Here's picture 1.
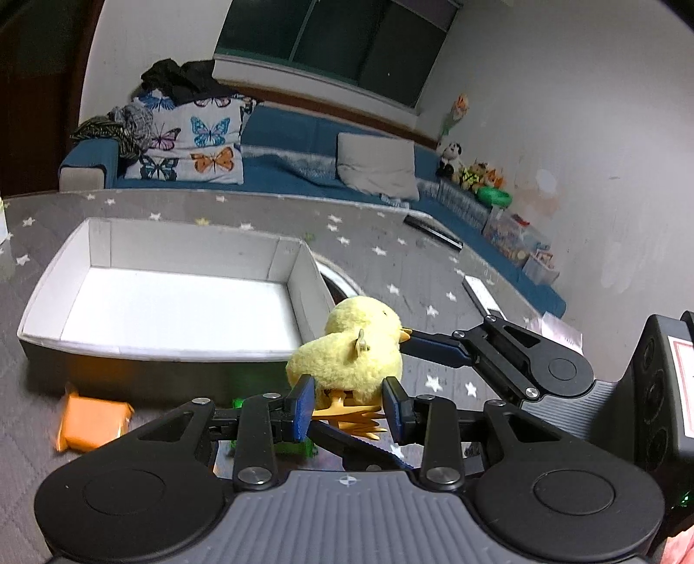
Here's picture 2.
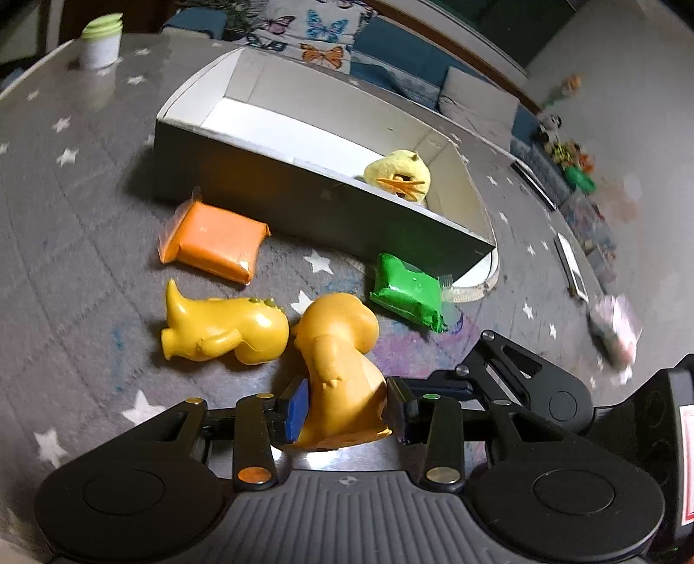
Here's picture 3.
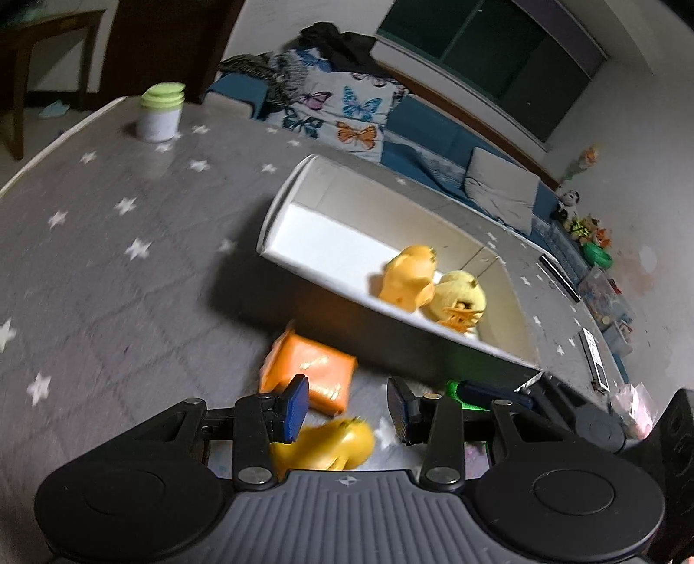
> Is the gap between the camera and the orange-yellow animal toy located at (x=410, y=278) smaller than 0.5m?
yes
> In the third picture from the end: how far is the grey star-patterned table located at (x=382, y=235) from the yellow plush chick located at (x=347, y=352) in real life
0.537m
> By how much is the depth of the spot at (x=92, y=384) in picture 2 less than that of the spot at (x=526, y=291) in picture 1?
1.500m
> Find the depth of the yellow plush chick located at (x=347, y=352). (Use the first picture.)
0.162m
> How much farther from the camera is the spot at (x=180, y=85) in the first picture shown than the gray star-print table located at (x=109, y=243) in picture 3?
0.930m
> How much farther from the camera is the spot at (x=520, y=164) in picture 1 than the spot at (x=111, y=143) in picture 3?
1.667m
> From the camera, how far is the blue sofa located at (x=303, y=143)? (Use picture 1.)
1.826m
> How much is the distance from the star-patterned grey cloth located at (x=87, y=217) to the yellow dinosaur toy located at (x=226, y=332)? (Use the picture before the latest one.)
0.152m
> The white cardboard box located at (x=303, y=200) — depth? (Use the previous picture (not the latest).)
0.210m
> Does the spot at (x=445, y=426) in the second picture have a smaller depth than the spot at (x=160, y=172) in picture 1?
yes
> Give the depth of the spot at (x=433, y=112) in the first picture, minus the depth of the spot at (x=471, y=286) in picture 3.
2.236m
